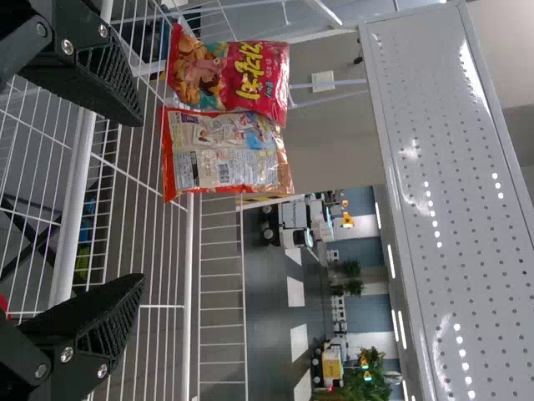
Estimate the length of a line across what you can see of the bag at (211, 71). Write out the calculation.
Physical size ≈ 21.6 cm
Endpoints: (168, 64), (287, 85)
Size in the image = sqrt((287 - 168)^2 + (85 - 64)^2) = 121 px
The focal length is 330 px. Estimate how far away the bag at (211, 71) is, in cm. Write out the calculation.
Distance from the camera = focal length * physical size / size in the image = 330 * 21.6 / 121 = 58.9 cm
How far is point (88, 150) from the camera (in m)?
0.366
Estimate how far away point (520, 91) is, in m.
1.503
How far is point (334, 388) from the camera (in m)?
7.026
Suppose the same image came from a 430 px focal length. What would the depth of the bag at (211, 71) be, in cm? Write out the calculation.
Distance from the camera = focal length * physical size / size in the image = 430 * 21.6 / 121 = 76.8 cm
